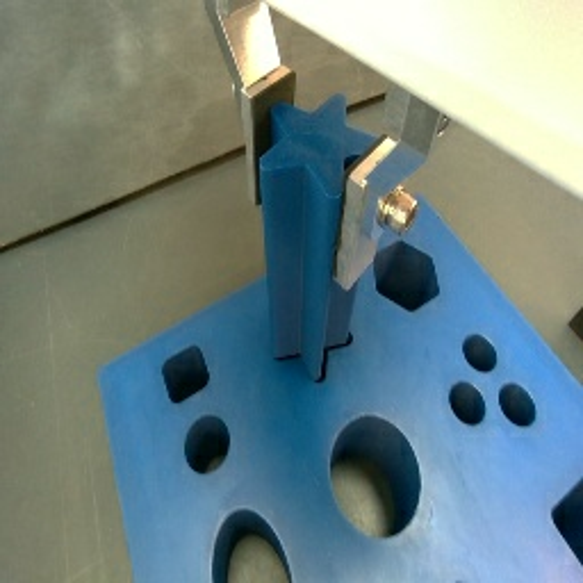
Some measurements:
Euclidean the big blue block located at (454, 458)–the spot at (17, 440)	260 millimeters
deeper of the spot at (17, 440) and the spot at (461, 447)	the spot at (17, 440)
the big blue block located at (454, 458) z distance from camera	172 millimeters
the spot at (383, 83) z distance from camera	391 millimeters
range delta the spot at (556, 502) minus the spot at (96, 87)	-139 millimeters
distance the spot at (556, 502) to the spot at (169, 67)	357 millimeters
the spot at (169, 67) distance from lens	319 millimeters
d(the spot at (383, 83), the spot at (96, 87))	287 millimeters
